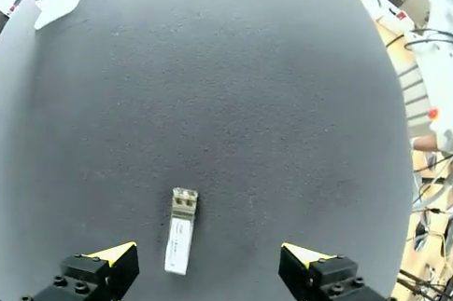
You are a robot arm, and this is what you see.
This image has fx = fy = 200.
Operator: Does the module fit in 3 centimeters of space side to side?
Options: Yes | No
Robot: Yes
